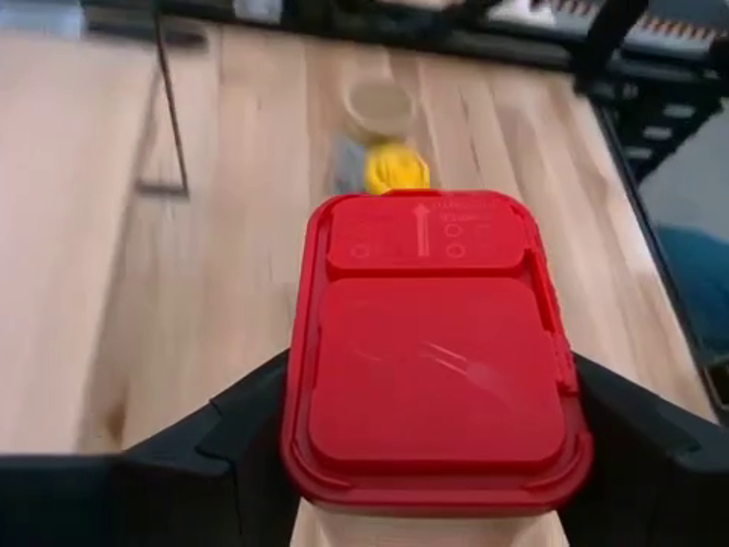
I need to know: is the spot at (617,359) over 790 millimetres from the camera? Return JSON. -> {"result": false}
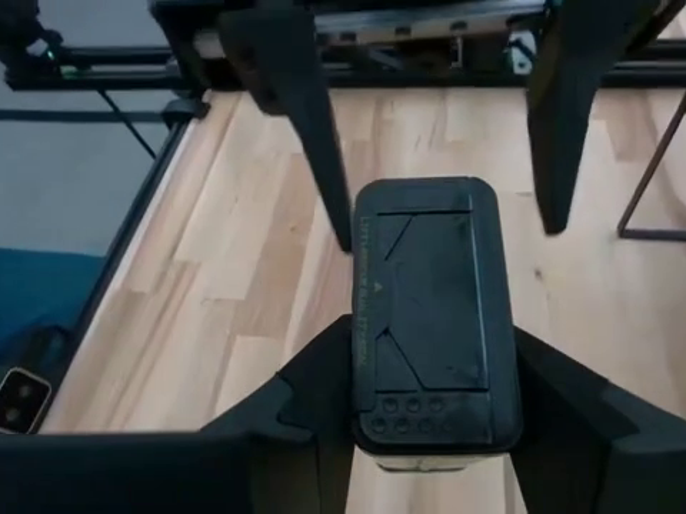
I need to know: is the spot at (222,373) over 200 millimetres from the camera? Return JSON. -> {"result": true}
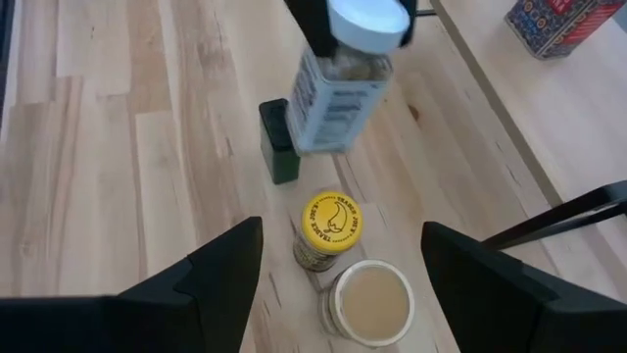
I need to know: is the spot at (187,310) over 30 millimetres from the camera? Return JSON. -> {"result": true}
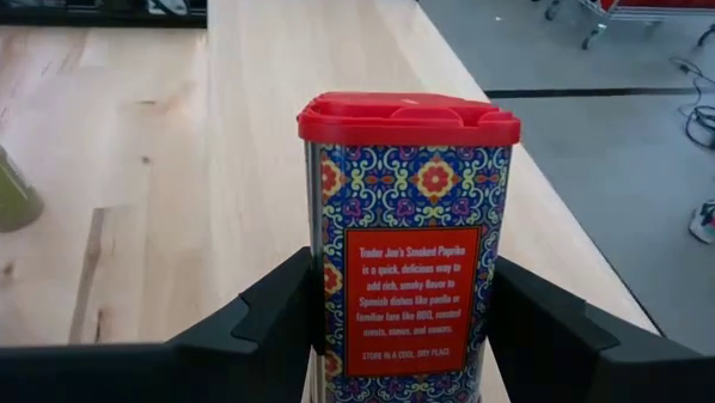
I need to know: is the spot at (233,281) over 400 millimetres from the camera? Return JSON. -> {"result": false}
